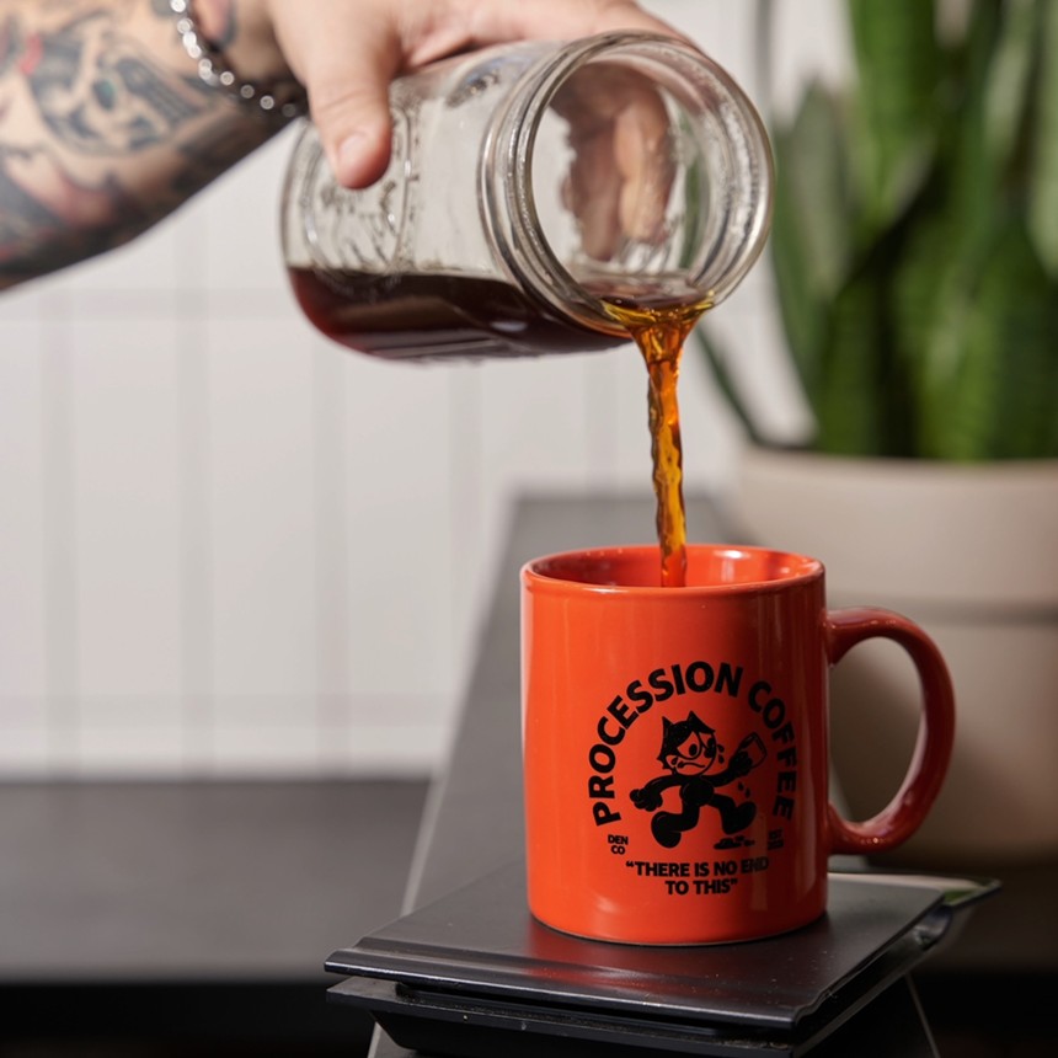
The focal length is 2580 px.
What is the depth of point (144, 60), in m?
0.989
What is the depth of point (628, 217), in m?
0.822
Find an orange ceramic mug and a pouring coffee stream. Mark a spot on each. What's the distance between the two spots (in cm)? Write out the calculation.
Orange ceramic mug: pixel (695, 744), depth ≈ 63.9 cm
Pouring coffee stream: pixel (664, 415), depth ≈ 69.6 cm
Gap across the image ≈ 8.4 cm
Depth gap = 69.6 − 63.9 = 5.7 cm
Distance = √(gap across the image² + depth gap²) = √(8.4² + 5.7²) = 10.2 cm
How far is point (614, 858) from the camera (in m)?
0.649
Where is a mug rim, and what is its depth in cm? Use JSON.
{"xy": [620, 554], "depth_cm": 71.0}
